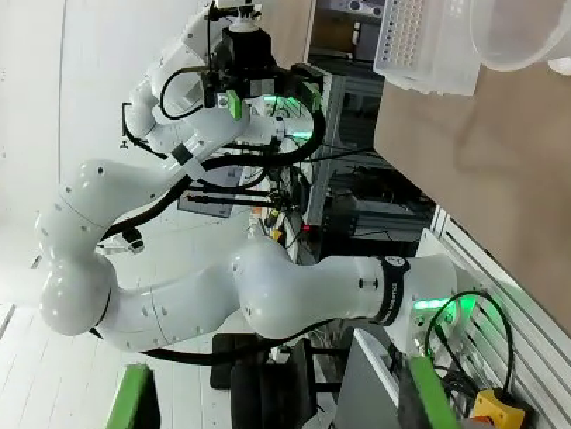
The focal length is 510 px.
Along the camera's viewing axis, point (34, 186) is 13 ft out.
The distance between the lens and point (40, 334) is 10 ft.
The photo places point (439, 272) at a depth of 3 ft.
